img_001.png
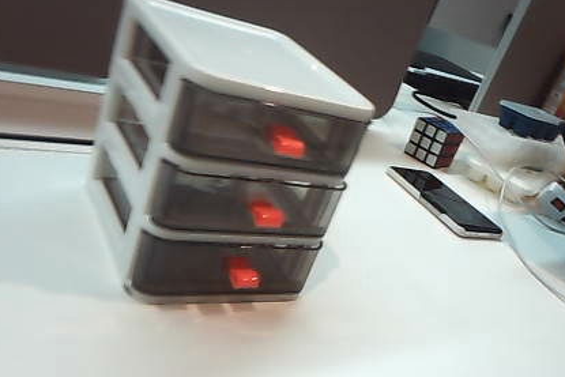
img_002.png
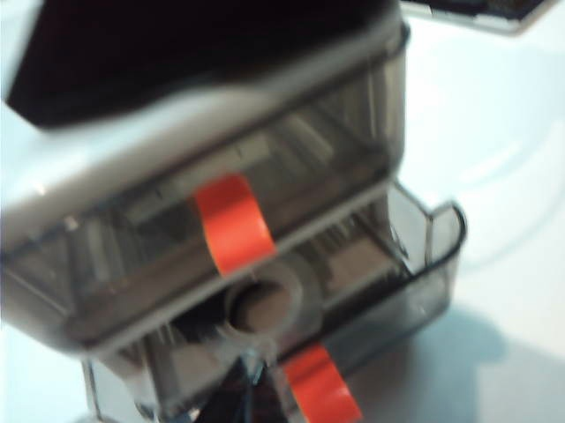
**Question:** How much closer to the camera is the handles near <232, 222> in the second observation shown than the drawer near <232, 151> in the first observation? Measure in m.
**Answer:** 0.275 m

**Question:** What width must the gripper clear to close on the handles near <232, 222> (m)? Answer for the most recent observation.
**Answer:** 0.016 m

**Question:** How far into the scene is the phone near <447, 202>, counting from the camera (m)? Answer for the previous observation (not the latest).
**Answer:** 0.786 m

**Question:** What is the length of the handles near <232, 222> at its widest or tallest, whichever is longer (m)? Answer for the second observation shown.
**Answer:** 0.025 m

